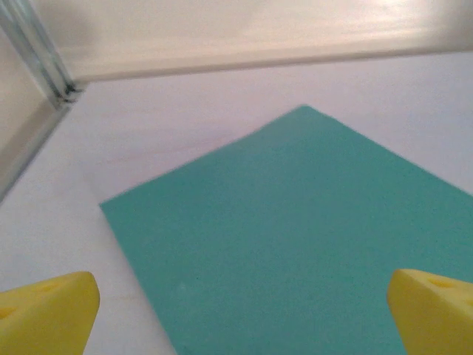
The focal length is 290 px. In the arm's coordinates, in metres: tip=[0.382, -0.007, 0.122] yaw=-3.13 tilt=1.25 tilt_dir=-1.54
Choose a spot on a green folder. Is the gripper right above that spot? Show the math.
Green folder: at (263, 248)
Spot straight below the gripper: below the picture
Gap right in the picture ≈ 0.010 m
Gap up in the picture ≈ 0.076 m
Picture right, in the arm's axes = (cos(yaw), sin(yaw)) = (cos(-3.13), sin(-3.13)) = (-1.000, -0.012)
Picture up, in the arm's axes = (-sin(yaw), cos(yaw)) = (0.012, -1.000)
Move = gap right × picture right + gap up × picture up = 0.010 × (-1.000, -0.012) + 0.076 × (0.012, -1.000) = (-0.009, -0.076) m
Goal = tip + move = (0.382, -0.007) + (-0.009, -0.076) = (0.373, -0.083) m
Length of the move = √((-0.009)² + (-0.076)²) = 0.077 m
Lined up (within 0.02 m)? 0.077 ≥ 0.02, so no
